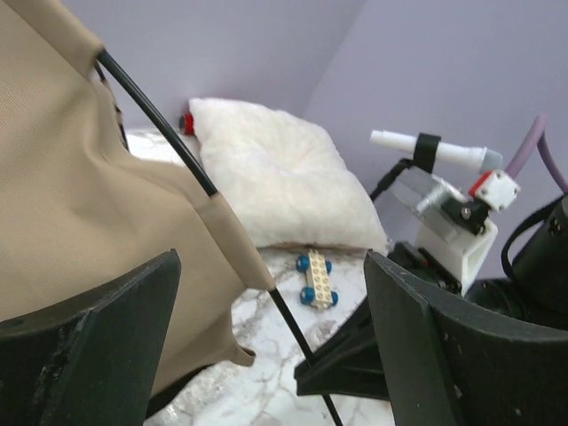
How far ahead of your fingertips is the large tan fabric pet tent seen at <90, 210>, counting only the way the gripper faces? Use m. 0.032
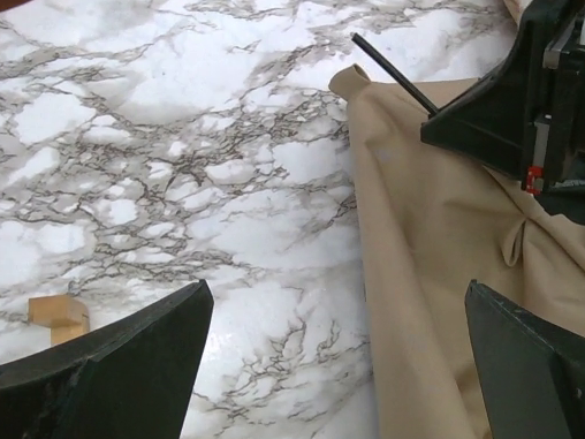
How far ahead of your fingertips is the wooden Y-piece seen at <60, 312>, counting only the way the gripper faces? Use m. 0.062
